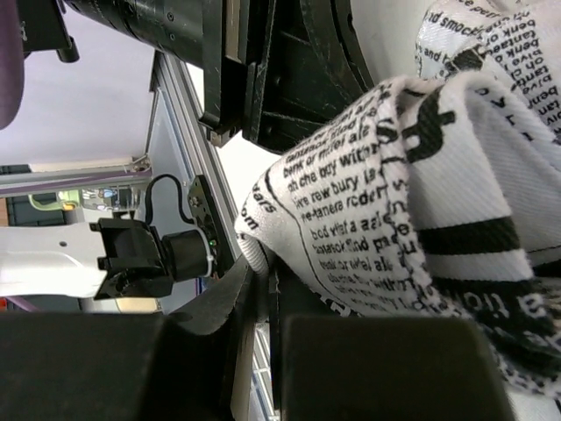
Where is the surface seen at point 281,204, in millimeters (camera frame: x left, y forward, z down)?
(0, 95, -3)

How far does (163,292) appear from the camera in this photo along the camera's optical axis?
40.0 cm

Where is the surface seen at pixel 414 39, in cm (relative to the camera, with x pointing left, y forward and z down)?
(-6.8, 17.3, -9.0)

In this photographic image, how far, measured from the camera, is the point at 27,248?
1.003ft

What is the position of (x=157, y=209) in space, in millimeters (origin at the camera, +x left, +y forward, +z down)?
(260, 722, -14)

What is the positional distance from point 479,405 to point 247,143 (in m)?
0.329

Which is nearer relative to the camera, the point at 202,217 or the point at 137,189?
the point at 202,217

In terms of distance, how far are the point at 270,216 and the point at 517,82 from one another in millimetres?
84

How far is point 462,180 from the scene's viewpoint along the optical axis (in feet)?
0.224

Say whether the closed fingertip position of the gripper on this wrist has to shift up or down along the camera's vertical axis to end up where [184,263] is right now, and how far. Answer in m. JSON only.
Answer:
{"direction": "down", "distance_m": 0.041}

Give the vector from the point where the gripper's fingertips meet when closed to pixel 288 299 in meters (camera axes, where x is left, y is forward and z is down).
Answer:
(-0.008, -0.062, 0.005)

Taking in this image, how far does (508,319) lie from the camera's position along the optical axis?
7.2 centimetres

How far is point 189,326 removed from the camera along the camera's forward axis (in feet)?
0.205

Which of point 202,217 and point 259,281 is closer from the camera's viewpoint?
point 259,281

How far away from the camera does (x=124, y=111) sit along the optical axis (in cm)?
61.1

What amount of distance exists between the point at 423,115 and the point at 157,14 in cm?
14.6

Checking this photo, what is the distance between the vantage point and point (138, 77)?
560mm

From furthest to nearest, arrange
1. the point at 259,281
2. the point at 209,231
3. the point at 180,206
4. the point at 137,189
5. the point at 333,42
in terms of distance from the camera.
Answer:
the point at 137,189 → the point at 180,206 → the point at 209,231 → the point at 333,42 → the point at 259,281

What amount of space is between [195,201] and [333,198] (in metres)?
0.416

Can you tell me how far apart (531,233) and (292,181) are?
69 millimetres

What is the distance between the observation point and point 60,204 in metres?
0.767

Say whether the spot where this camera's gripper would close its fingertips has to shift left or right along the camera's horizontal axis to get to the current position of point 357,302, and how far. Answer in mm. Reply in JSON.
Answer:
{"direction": "right", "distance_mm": 27}

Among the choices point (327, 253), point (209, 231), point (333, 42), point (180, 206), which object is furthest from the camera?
point (180, 206)

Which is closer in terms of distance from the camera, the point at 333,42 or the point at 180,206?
the point at 333,42

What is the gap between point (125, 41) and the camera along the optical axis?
1.622 feet

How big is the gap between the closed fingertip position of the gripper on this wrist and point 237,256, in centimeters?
27.3

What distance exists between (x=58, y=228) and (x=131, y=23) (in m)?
0.245
